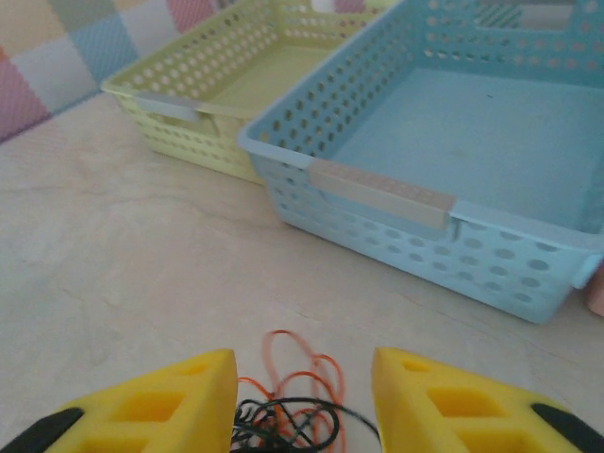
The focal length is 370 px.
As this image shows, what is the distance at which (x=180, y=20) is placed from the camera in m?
0.66

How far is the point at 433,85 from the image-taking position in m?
0.39

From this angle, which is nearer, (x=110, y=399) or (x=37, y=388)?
(x=110, y=399)

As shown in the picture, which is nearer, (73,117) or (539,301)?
(539,301)

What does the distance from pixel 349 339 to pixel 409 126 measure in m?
0.22

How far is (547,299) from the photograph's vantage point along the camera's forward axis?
0.18m

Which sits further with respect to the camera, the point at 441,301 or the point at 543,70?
the point at 543,70

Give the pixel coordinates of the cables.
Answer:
(283,423)

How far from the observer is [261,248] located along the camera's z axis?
28.5 centimetres

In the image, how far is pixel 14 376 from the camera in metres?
0.25

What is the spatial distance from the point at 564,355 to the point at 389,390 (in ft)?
0.57

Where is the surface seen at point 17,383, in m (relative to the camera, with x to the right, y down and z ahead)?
(-0.184, 0.103, 0.242)

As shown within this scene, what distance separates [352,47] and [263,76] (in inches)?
7.80

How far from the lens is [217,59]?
1.498ft

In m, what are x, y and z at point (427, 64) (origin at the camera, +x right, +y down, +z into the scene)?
(0.145, -0.182, 0.412)

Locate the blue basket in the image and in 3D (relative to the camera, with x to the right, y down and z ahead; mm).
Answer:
(453, 142), at (137, -75, 324)

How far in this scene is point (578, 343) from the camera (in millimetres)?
197

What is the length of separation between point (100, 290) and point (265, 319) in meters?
0.14

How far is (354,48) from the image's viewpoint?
31.5 cm
